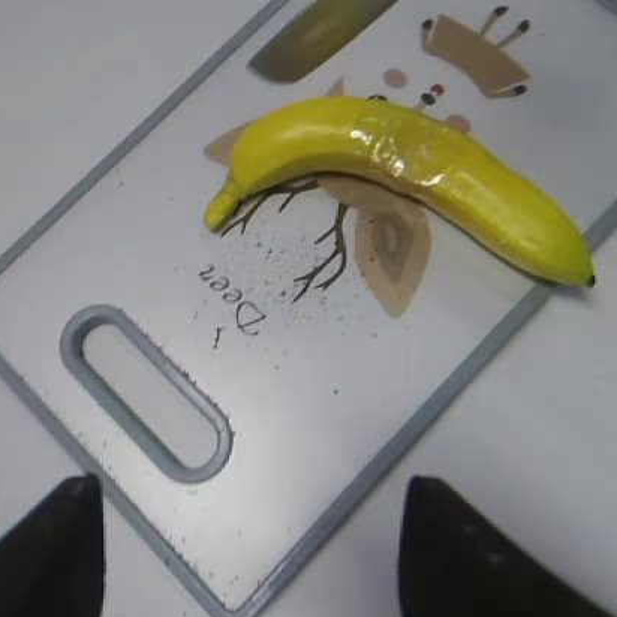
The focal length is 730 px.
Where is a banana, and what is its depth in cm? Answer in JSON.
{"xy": [378, 141], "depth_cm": 35.0}
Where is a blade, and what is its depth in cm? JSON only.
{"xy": [321, 30], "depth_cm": 40.7}
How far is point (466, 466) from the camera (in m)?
0.342
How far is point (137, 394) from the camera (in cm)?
37.1
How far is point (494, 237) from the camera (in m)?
0.340
